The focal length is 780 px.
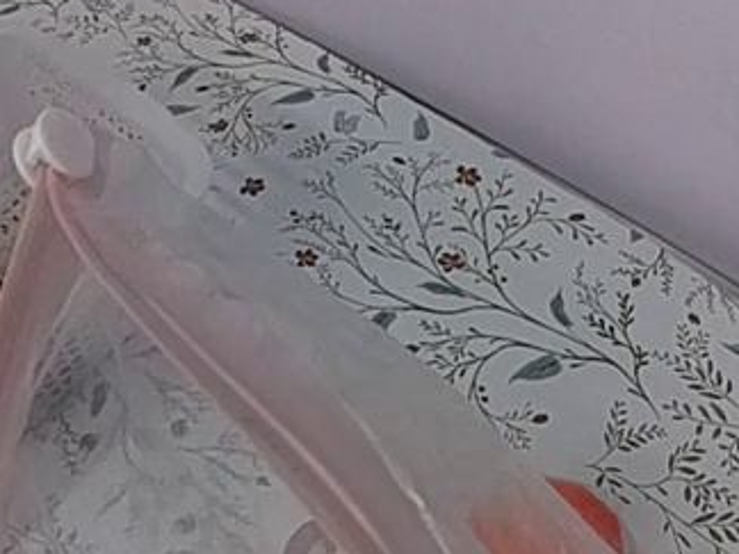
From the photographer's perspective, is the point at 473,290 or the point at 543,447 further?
the point at 473,290

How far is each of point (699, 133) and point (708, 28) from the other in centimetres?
7.2

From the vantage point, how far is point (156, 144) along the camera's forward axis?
1.341ft

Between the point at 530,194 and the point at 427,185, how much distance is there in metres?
0.069

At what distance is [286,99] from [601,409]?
12.88 inches

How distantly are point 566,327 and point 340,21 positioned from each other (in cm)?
30.8

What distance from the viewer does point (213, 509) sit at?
0.387 m

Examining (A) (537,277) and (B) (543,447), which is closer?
(B) (543,447)

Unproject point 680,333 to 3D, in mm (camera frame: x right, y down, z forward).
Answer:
(189, 33, 445)

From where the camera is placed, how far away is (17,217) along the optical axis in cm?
51.4

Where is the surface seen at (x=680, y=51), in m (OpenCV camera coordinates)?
(0.174, -0.132, 0.406)

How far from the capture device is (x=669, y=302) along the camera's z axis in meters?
0.459

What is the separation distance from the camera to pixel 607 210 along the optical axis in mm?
526

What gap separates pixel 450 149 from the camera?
21.34 inches

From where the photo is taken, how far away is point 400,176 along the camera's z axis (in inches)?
20.71

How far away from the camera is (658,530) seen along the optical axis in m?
0.372

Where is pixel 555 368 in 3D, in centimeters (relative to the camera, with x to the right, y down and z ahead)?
(10.6, 5.2, 43.5)

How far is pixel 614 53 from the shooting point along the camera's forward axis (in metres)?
0.440

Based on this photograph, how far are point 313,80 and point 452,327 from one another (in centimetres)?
24.5

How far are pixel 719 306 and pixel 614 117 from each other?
5.45 inches
